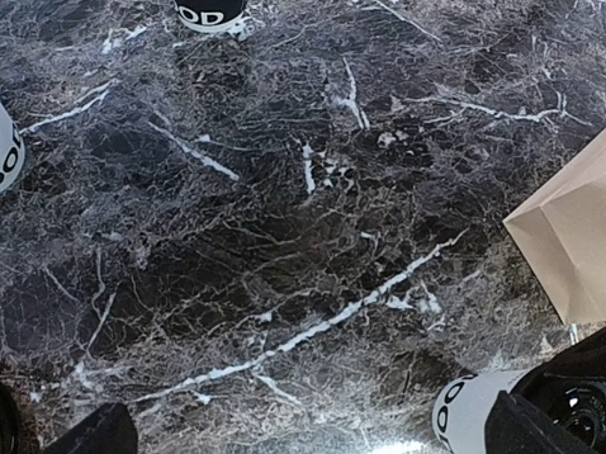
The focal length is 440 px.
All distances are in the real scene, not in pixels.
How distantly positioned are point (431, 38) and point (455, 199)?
16.4cm

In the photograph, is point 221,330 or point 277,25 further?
point 277,25

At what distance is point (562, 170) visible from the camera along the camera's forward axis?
0.358 m

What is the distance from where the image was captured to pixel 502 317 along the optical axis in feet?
1.059

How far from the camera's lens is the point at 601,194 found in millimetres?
236

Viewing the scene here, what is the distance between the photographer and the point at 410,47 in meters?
0.373

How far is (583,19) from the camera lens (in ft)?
1.445

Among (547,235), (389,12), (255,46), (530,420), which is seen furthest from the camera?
(389,12)

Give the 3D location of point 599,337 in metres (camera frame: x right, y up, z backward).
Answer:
(0.137, -0.054, -0.166)

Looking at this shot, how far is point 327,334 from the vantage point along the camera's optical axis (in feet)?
0.984

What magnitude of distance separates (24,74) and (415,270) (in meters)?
0.366

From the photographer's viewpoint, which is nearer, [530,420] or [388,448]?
[530,420]

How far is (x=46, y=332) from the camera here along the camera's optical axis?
0.267 m

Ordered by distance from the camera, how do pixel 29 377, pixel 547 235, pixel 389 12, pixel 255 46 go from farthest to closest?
pixel 389 12
pixel 255 46
pixel 547 235
pixel 29 377

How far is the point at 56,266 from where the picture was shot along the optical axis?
0.916 ft

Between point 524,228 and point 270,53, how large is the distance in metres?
0.257

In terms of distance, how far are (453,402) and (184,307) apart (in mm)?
194

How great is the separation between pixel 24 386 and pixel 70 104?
0.725ft

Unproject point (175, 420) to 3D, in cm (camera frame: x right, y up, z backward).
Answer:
(-8.6, -13.3, -26.9)

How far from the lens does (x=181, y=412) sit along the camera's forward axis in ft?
0.889

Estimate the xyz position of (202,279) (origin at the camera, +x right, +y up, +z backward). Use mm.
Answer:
(-70, -37, -295)
